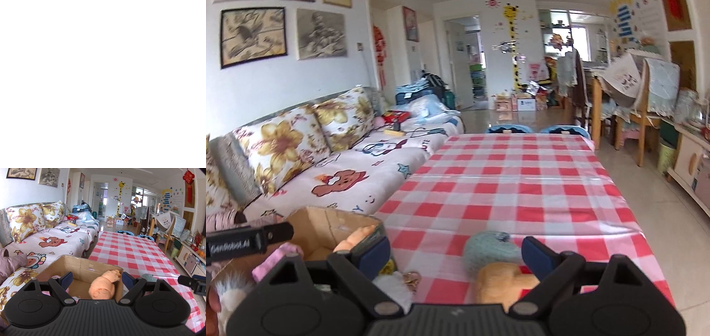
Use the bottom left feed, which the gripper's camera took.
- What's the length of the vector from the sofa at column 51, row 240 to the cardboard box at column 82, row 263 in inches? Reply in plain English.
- It comes to 28.0 inches.
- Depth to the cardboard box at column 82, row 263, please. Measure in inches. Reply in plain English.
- About 12.2 inches from the camera.
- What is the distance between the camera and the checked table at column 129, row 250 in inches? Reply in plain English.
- Approximately 24.8 inches.
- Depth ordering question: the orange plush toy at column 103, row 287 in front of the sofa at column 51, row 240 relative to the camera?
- yes
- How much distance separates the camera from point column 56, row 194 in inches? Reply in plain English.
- Depth: 60.5 inches.
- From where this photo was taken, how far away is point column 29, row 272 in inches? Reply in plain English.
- 13.2 inches from the camera.
